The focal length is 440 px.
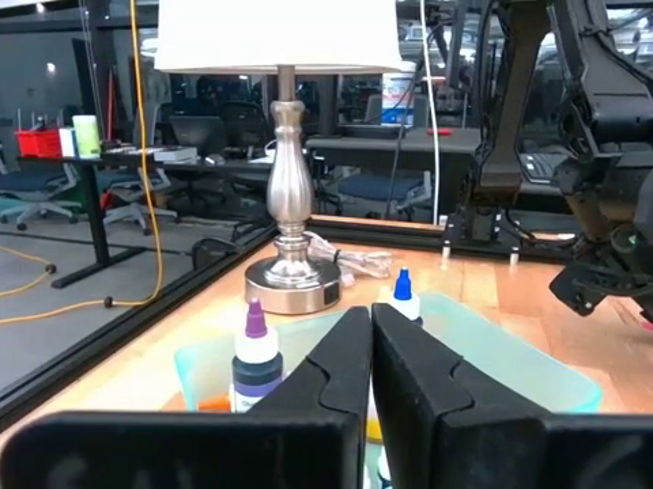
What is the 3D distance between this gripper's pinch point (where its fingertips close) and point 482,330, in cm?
30.6

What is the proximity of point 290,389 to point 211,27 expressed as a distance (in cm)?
50.1

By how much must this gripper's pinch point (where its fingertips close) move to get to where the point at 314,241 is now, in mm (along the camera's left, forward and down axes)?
(27, 501, -25)

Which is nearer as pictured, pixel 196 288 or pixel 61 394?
pixel 61 394

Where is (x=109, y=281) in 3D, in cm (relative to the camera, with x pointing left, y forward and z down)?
(113.9, 231.3, 19.7)

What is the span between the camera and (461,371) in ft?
0.227

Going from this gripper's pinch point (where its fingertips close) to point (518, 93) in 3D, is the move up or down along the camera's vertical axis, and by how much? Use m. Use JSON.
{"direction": "up", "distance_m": 0.228}

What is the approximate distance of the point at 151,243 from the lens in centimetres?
282.9

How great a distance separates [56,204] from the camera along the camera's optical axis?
3.327 meters

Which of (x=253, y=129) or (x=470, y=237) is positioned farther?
(x=253, y=129)

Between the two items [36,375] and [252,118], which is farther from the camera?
[252,118]

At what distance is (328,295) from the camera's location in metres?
0.535

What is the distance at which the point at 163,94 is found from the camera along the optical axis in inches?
119.04

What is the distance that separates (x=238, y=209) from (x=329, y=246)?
2.558 metres

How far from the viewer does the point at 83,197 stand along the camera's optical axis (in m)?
2.313

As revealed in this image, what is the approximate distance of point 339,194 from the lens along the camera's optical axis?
2.111 meters

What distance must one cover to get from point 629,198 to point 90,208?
2471mm

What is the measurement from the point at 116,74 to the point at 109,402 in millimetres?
3281

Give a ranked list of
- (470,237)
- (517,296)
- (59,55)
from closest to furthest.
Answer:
(517,296), (470,237), (59,55)

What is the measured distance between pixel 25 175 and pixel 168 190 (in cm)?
118.2

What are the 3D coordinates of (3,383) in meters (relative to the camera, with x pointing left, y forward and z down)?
(1.098, 1.487, 0.474)

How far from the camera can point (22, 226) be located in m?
3.199

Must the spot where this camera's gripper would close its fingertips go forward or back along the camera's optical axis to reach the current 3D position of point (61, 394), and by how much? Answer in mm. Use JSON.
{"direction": "forward", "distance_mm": 264}

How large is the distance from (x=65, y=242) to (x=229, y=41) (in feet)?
9.619

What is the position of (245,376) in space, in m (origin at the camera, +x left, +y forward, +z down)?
(0.046, 0.248, 0.075)

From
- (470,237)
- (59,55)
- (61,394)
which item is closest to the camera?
(61,394)

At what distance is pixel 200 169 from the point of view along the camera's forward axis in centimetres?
212.4
